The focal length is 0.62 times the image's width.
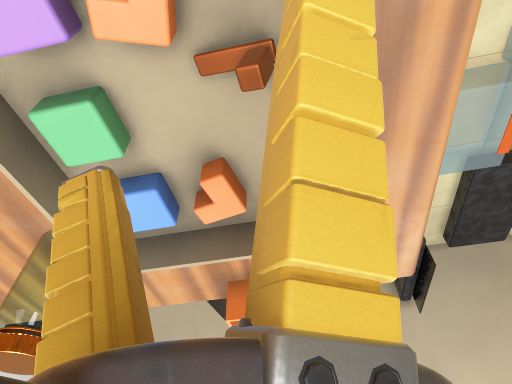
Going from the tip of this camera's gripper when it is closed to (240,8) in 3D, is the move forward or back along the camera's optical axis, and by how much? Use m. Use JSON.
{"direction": "forward", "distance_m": 0.073}

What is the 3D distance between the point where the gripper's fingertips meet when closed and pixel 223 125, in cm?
14.1

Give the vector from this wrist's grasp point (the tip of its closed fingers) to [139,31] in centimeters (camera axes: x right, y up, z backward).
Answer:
(-6.6, 7.9, -5.5)

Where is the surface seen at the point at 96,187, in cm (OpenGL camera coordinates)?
(-6.4, 0.2, -12.9)

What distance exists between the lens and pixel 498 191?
131.8 centimetres

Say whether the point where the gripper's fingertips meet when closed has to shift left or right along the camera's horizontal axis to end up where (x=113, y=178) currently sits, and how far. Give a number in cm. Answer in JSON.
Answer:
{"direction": "left", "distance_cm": 5.7}

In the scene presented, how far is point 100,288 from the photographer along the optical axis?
9.3 cm

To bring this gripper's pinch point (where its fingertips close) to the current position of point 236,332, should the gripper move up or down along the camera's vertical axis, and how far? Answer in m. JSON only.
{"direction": "down", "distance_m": 0.040}

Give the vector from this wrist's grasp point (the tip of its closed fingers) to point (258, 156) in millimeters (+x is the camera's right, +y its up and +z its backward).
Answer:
(7, 15, -157)

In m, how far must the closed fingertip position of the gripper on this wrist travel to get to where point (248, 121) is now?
0.138

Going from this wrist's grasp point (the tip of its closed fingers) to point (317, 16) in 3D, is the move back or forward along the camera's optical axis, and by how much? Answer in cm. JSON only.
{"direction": "back", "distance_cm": 7.6}

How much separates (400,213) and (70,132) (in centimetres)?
32.5

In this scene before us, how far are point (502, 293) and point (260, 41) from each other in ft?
5.748

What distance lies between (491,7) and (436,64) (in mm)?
968

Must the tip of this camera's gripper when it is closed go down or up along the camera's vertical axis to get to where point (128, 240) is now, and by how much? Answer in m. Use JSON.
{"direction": "down", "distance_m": 0.035}

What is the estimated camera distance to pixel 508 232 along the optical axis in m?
1.505

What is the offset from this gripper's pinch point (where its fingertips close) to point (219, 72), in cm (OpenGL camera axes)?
(-2.2, 6.8, -9.3)

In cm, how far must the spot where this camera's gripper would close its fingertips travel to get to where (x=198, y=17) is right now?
12.9

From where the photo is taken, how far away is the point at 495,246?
63.69 inches

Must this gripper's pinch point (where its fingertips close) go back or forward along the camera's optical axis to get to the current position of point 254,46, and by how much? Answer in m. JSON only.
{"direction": "forward", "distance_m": 0.074}
